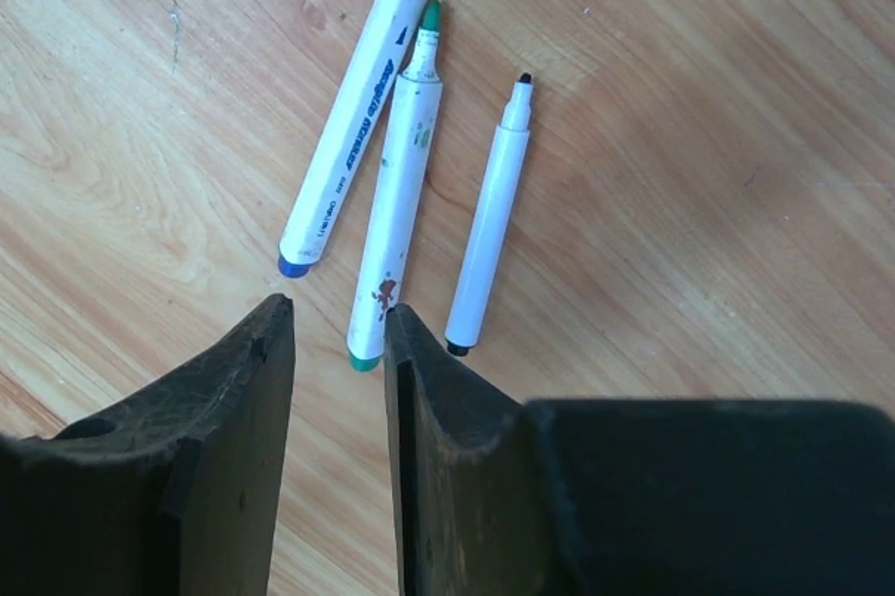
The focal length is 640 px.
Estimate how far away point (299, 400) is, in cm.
22.5
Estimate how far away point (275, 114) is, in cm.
18.9
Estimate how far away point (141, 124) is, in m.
0.20
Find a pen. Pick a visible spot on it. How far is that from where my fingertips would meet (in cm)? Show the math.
Where the fingertips would meet: at (336, 314), depth ≈ 14.9 cm
Pen: at (401, 0), depth ≈ 16.0 cm
Ahead = object depth − fingertip depth = 16.0 − 14.9 = 1.1 cm
Right of the fingertips ≈ 1.6 cm
Down from the fingertips ≈ -7.8 cm
Distance = √(ahead² + right² + down²) = √(1.1² + 1.6² + (-7.8)²) = 8.0 cm
